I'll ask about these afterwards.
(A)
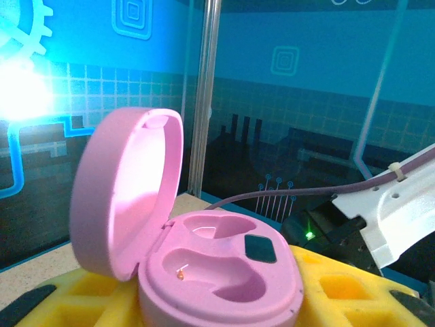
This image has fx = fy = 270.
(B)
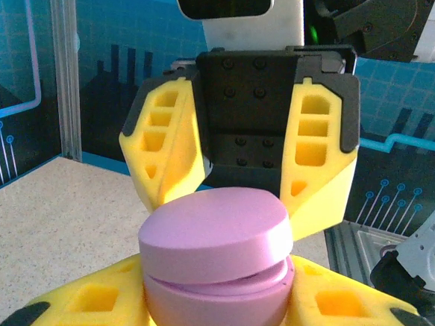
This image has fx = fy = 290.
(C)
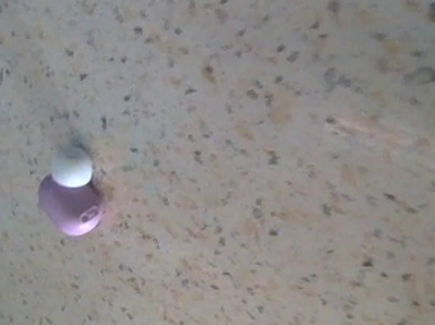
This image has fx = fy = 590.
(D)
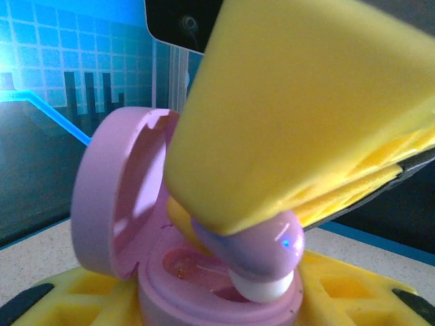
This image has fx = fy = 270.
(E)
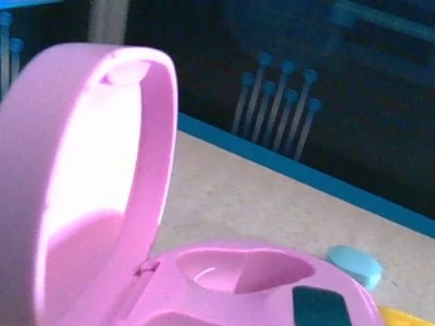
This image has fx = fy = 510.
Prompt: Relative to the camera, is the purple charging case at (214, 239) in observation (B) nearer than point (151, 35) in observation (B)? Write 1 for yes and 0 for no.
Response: 1

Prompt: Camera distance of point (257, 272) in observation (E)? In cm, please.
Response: Point (257, 272) in observation (E) sits about 9.3 cm away.

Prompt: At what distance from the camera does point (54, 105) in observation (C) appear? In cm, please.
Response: It's about 18.6 cm away.

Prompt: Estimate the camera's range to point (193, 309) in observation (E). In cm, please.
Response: Point (193, 309) in observation (E) sits about 7.1 cm away.

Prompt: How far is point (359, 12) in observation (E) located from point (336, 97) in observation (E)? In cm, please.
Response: Looks like 12.1 cm.

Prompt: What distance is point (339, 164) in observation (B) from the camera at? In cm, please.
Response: Its depth is about 9.7 cm.

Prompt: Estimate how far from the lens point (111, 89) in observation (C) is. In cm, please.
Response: Maybe 16.5 cm.

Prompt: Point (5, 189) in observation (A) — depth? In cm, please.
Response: I'd say 50.9 cm.

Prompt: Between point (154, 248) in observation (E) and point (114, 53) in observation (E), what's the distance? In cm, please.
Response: About 47.7 cm.

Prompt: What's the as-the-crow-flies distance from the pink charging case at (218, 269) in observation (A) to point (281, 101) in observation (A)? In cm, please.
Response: Close to 74.6 cm.

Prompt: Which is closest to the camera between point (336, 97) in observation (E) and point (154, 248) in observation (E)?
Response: point (154, 248) in observation (E)

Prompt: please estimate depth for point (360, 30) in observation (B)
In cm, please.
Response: 18.8 cm.

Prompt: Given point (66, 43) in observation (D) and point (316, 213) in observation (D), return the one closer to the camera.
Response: Pretty sure it's point (316, 213) in observation (D).

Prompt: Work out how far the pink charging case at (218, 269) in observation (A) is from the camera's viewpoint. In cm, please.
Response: It's about 6.7 cm away.

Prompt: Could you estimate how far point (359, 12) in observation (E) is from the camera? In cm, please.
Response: The depth is 65.1 cm.

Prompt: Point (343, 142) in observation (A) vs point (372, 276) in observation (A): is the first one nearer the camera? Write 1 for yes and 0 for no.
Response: 0

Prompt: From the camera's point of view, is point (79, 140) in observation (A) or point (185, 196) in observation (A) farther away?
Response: I think point (185, 196) in observation (A).

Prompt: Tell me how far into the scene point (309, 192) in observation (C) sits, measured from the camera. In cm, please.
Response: It's roughly 13.4 cm from the lens.

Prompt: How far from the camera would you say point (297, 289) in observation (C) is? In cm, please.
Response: Depth: 15.1 cm.

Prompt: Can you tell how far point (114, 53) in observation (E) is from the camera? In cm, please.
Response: Maybe 6.1 cm.

